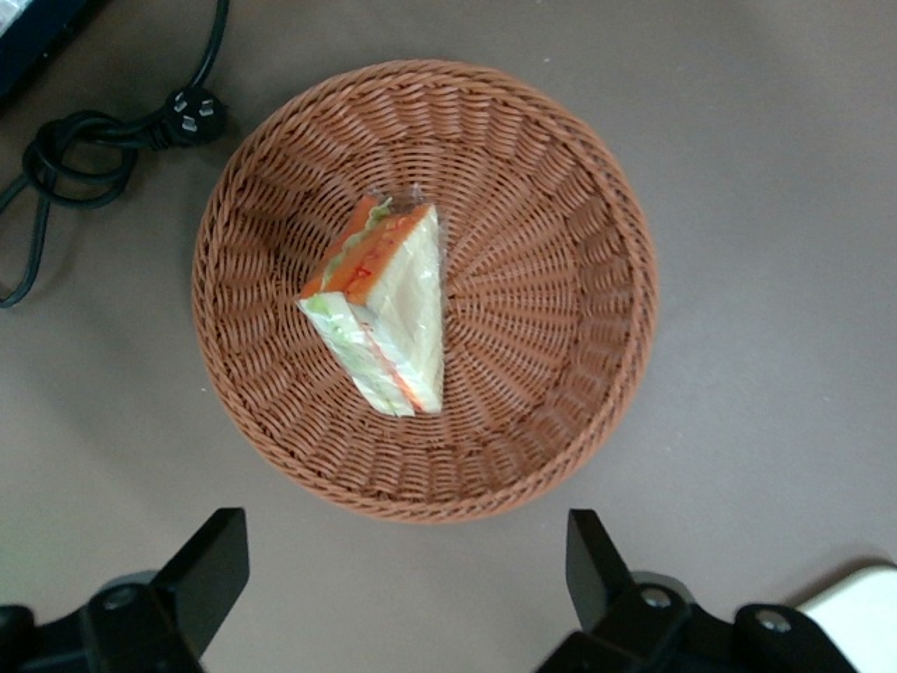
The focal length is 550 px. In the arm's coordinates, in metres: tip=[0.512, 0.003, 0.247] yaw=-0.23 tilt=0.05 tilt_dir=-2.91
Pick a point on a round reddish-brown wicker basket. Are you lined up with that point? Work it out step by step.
Round reddish-brown wicker basket: at (550, 253)
Going straight down, the gripper lands at: (444, 366)
Offset right in the image ≈ 0.072 m
Offset up in the image ≈ 0.073 m
Image right, in the arm's axes = (cos(yaw), sin(yaw)) = (cos(-0.23), sin(-0.23)) = (0.974, -0.228)
Image up, in the arm's axes = (-sin(yaw), cos(yaw)) = (0.228, 0.974)
Move = offset right × image right + offset up × image up = 0.072 × (0.974, -0.228) + 0.073 × (0.228, 0.974) = (0.087, 0.055) m
Target = tip + move = (0.512, 0.003) + (0.087, 0.055) = (0.599, 0.058) m
Distance to move = √(0.087² + 0.055²) = 0.103 m
Lined up (within 0.02 m)? 0.103 ≥ 0.02, so no
